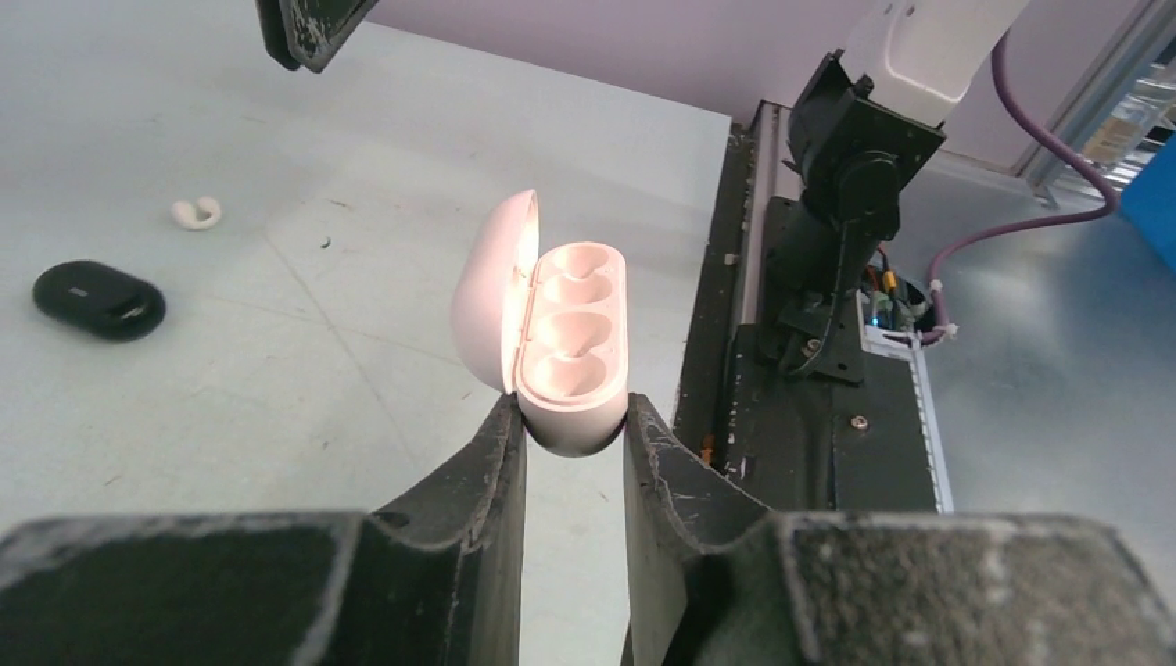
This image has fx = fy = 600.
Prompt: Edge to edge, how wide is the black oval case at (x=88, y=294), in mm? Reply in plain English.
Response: The true width of the black oval case at (x=88, y=294) is 37 mm.

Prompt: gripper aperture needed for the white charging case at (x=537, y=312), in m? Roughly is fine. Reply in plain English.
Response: Side to side, the width of the white charging case at (x=537, y=312) is about 0.04 m.

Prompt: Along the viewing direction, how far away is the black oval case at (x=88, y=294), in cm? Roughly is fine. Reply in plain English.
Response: The estimated depth of the black oval case at (x=88, y=294) from the camera is 31 cm.

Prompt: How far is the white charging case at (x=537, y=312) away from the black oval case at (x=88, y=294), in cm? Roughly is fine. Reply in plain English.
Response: A straight line from the white charging case at (x=537, y=312) to the black oval case at (x=88, y=294) would be 31 cm long.

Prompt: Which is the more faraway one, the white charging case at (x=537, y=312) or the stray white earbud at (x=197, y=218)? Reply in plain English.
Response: Between the white charging case at (x=537, y=312) and the stray white earbud at (x=197, y=218), the greater distance from the camera belongs to the stray white earbud.

